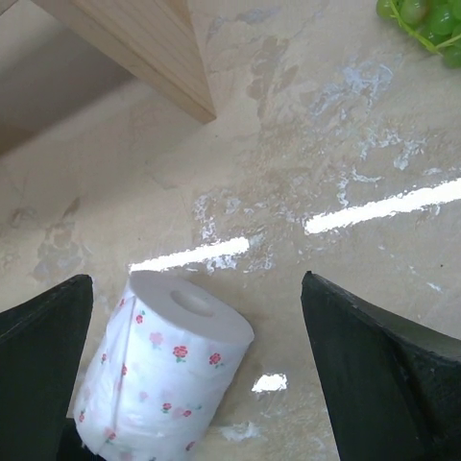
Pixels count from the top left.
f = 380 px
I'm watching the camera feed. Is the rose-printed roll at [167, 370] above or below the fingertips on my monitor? Below
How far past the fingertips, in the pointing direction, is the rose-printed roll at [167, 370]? Around 0.9 cm
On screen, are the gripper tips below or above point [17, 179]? Below
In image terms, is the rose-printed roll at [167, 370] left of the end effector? Yes
